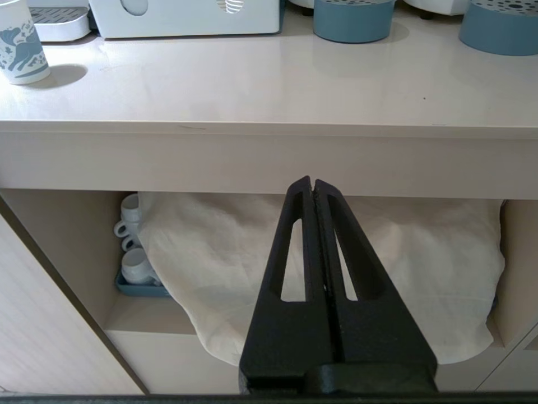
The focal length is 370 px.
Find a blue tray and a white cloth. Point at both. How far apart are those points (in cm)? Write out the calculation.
Blue tray: at (139, 290), depth ≈ 78.2 cm
White cloth: at (207, 230), depth ≈ 70.7 cm
Gap across the image ≈ 21.1 cm
Depth gap = 78.2 − 70.7 = 7.5 cm
Total distance = √(gap across the image² + depth gap²) = √(21.1² + 7.5²) = 22.4 cm
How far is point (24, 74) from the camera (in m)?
0.456
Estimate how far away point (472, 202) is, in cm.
68.0
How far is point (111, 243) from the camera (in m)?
0.762
